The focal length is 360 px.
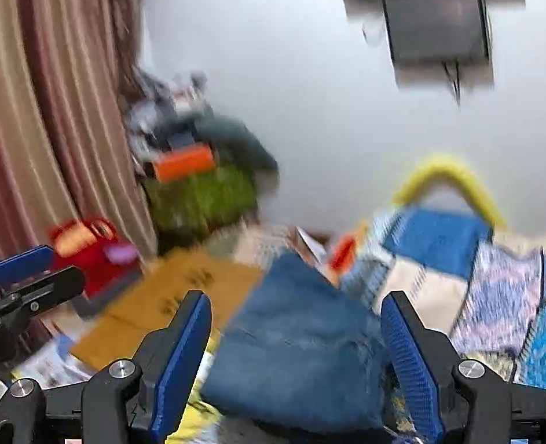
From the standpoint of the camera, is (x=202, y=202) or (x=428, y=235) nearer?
(x=428, y=235)

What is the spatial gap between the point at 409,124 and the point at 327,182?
1.677 feet

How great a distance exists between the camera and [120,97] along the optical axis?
5.898ft

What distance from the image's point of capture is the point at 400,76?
1325 millimetres

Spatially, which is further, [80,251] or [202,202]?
[202,202]

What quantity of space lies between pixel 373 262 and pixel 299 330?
274mm

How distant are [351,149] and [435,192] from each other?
433 mm

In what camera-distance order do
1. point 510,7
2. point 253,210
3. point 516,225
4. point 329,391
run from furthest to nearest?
point 253,210
point 516,225
point 510,7
point 329,391

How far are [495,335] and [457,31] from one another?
3.576ft

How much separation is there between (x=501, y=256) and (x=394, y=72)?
0.969 meters

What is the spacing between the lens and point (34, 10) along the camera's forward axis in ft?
4.135

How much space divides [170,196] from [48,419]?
5.552 ft

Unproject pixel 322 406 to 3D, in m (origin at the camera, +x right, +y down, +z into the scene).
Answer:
(0.055, 0.214, 0.375)

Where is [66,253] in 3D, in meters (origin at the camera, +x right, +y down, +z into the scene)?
(-0.697, 0.108, 1.059)

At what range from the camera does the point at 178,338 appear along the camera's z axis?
0.316ft

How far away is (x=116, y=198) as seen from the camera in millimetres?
1718

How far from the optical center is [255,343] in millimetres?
471

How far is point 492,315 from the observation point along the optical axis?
0.569 metres

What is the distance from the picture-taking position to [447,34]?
107.9cm

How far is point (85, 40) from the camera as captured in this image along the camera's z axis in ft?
4.983

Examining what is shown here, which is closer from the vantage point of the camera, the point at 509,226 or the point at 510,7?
the point at 510,7

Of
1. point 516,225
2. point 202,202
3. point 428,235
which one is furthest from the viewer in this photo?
point 202,202

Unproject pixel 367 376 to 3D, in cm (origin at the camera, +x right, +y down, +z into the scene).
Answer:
(11.1, 18.6, 39.1)
